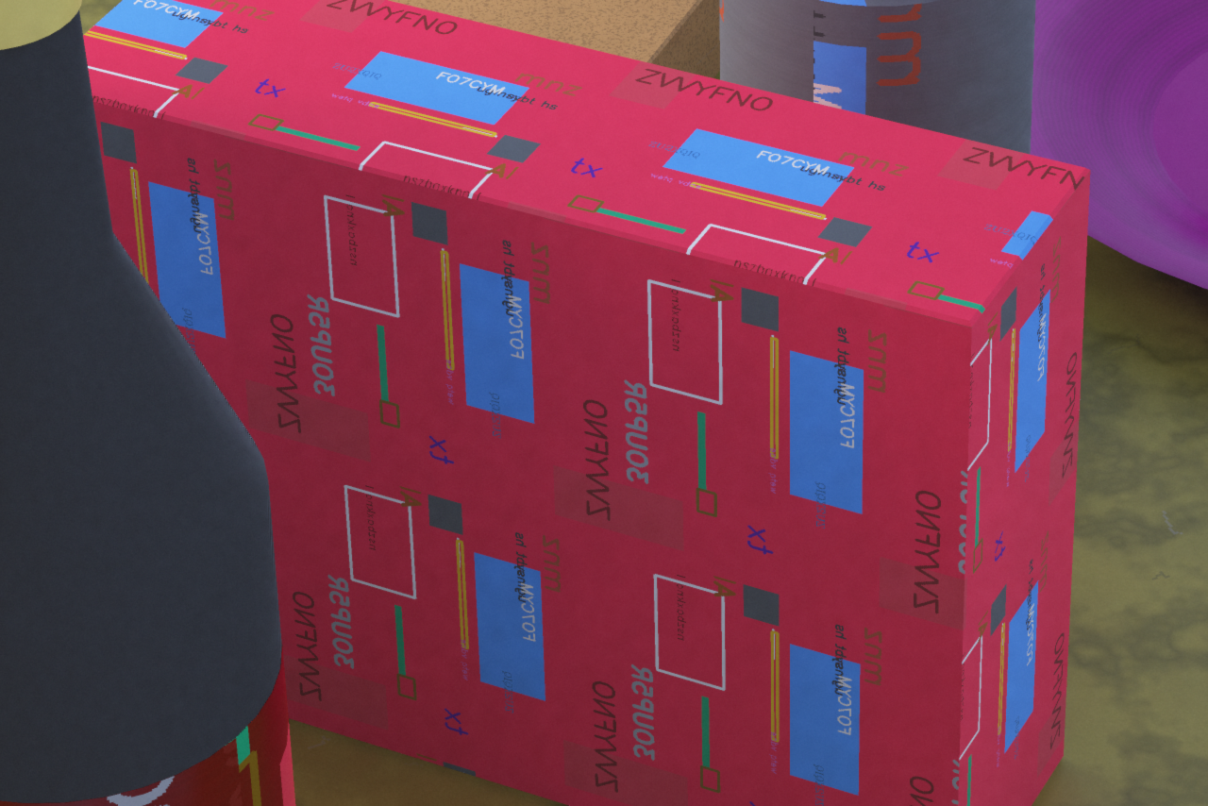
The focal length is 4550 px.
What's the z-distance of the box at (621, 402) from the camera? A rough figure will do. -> 922 mm
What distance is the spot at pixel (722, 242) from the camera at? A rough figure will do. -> 895 mm
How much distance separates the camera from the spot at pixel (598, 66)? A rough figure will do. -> 950 mm
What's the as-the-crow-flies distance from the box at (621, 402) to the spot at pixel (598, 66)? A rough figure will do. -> 75 mm
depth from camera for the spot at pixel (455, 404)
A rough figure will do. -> 944 mm
